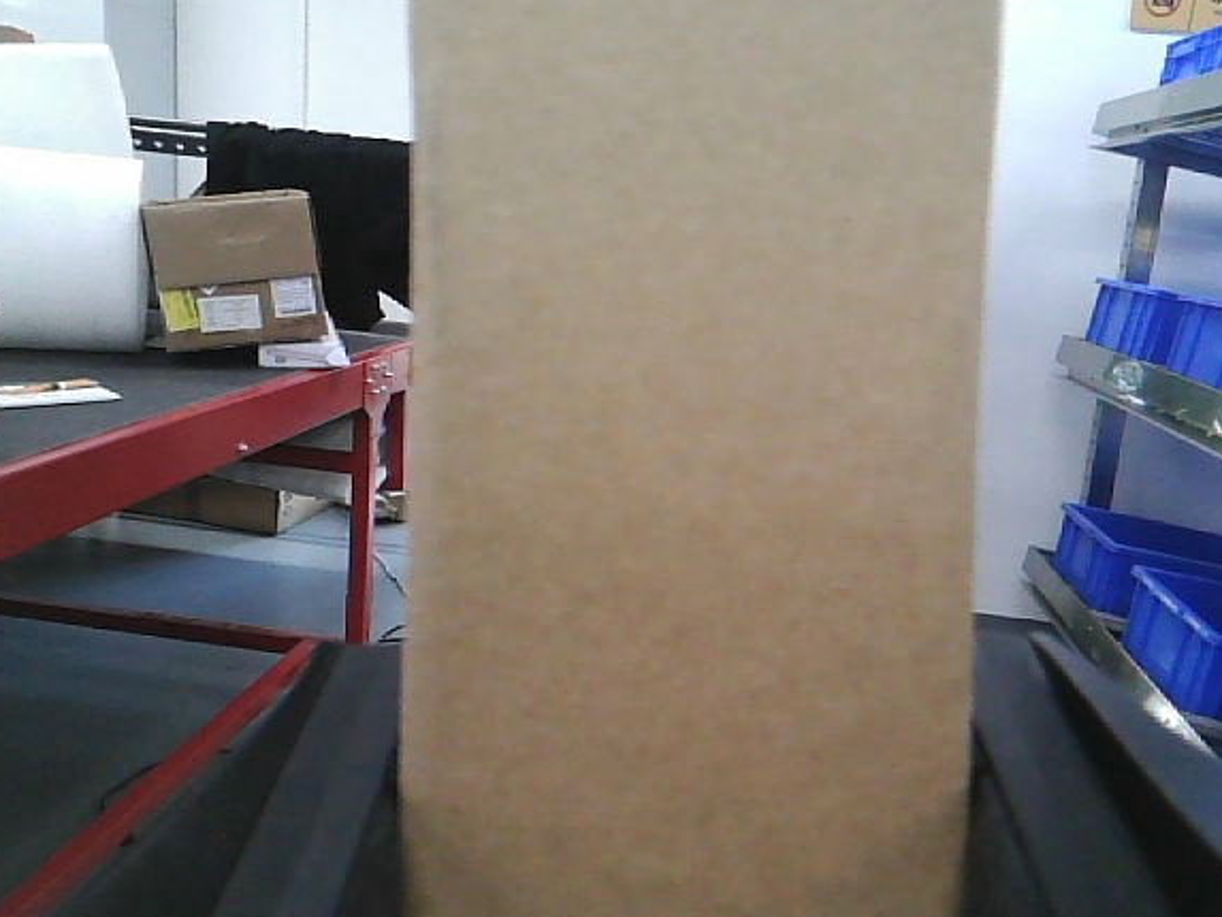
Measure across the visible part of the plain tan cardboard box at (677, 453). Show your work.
Physical span ≈ 4.3 cm
Endpoints: (413, 451), (976, 457)
Span in pixels = √((976 − 413)² + (457 − 451)²) = 563 px
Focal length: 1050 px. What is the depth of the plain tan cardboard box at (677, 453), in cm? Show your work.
Depth = focal length × physical span ÷ span in pixels = 1050 × 4.3 ÷ 563 = 8.0 cm
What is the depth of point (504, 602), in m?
0.08
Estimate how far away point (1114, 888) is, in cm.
7.1
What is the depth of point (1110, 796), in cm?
8.0
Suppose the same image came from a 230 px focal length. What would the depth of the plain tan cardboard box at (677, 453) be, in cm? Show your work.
Depth = focal length × physical span ÷ span in pixels = 230 × 4.3 ÷ 563 = 1.8 cm
